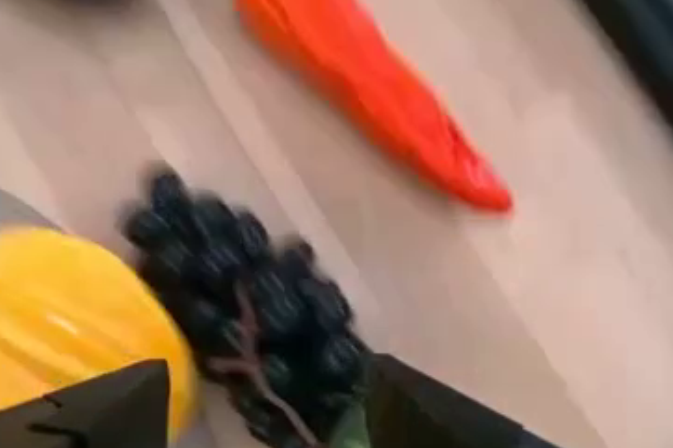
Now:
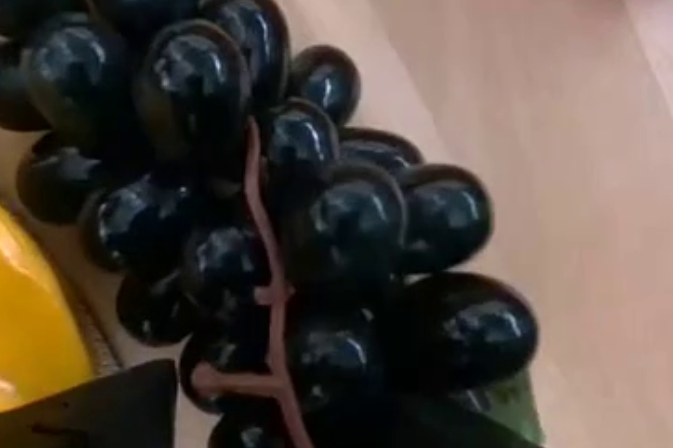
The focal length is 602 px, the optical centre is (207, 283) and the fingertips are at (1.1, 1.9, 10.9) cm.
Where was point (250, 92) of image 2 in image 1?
[248, 261]
